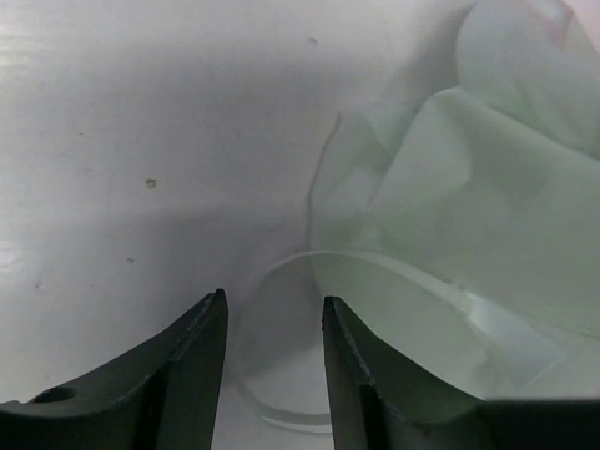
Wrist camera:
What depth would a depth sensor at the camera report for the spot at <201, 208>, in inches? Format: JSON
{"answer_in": 5.8}
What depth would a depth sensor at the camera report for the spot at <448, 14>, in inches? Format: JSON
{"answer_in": 6.7}
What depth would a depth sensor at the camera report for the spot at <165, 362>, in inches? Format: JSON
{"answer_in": 3.5}
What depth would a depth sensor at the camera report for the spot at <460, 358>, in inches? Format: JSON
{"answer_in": 7.1}
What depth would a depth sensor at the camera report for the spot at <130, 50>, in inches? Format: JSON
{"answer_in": 5.1}
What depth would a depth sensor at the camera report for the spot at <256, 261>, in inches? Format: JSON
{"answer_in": 6.2}
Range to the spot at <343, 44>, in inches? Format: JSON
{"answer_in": 6.1}
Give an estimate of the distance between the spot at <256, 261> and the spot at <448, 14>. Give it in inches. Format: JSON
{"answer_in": 4.2}
